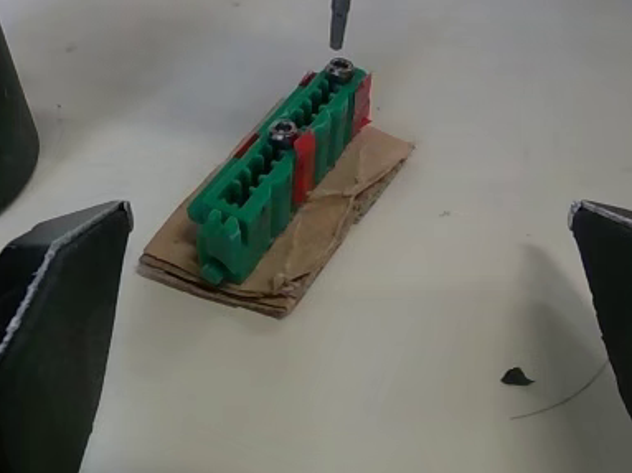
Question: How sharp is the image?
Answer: It is a little soft, but the main object is still clear enough to make out.

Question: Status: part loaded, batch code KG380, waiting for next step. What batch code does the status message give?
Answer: KG380

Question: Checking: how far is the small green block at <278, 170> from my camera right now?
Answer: 102 millimetres

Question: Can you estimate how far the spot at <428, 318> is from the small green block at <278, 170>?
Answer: 33 millimetres

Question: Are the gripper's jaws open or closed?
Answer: Open, with a wide gap

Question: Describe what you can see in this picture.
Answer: A green plastic part with a row of slots, two round metal screw heads and strips of red tape sits on a piece of layered brown cardboard. It rests on a pale surface, with dark gripper fingers at the left and right edges. A thin dark tip pokes in from the top, and a small dark scrap and a thin curved strand lie at the lower right.

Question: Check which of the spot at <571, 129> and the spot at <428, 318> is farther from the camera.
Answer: the spot at <571, 129>

